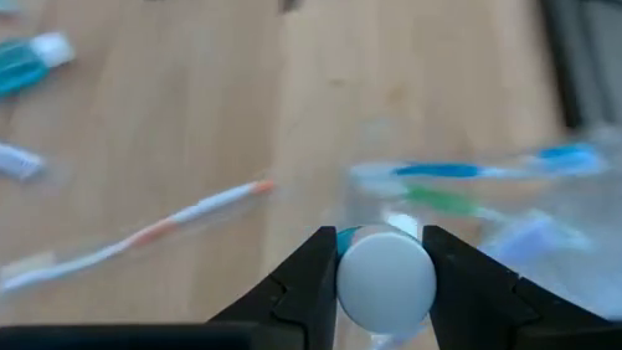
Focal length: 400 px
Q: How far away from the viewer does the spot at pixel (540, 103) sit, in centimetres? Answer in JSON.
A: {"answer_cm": 41.0}
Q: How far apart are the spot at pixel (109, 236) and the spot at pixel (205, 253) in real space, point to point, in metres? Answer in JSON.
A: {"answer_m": 0.064}
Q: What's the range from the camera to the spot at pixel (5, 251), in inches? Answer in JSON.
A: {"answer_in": 10.6}
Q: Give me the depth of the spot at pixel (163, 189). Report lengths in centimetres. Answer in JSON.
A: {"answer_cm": 30.3}
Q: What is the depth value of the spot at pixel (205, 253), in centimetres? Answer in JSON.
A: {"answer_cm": 29.2}
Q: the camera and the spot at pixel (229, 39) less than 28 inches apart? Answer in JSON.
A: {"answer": true}
